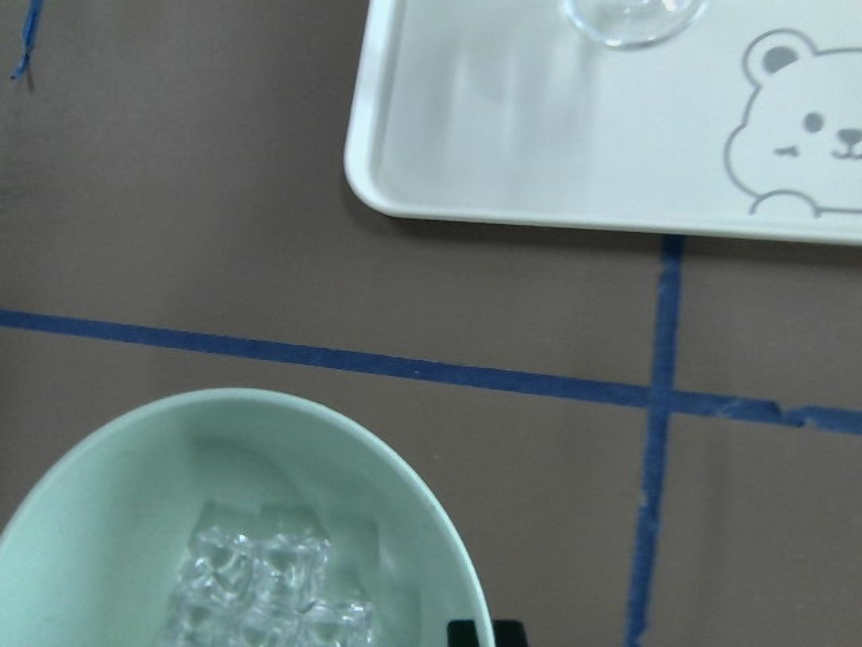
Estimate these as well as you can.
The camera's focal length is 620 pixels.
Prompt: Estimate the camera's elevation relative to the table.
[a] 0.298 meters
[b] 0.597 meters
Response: a

